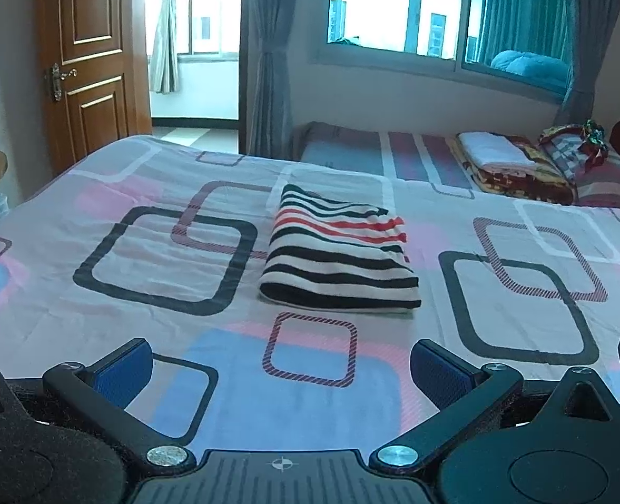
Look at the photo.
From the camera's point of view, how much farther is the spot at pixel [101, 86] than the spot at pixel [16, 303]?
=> ~4.6 ft
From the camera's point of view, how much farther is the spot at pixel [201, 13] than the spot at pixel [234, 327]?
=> ~9.1 ft
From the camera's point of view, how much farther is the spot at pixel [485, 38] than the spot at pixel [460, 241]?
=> ~7.0 ft
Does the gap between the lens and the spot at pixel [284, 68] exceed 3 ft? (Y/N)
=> Y
